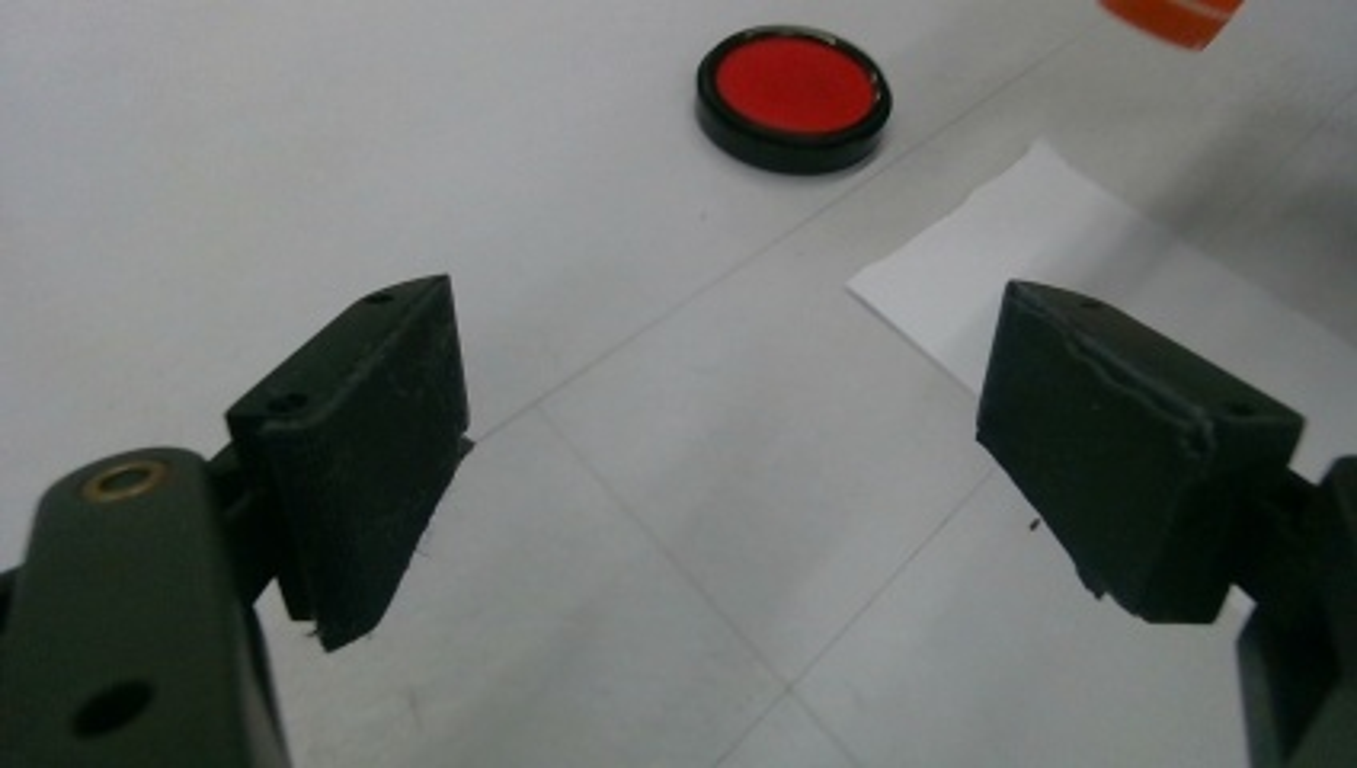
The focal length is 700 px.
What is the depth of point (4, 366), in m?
0.179
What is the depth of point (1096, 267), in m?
0.221
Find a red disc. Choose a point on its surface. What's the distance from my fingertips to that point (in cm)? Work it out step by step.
Where the fingertips would meet: at (709, 354), depth ≈ 10.8 cm
Red disc: at (795, 84), depth ≈ 24.4 cm
Ahead = object depth - fingertip depth = 24.4 - 10.8 = 13.6 cm
Right of the fingertips ≈ 3.6 cm
Down from the fingertips ≈ -10.1 cm
Total distance = √(ahead² + right² + down²) = √(13.6² + 3.6² + (-10.1)²) = 17.3 cm
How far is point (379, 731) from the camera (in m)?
0.140
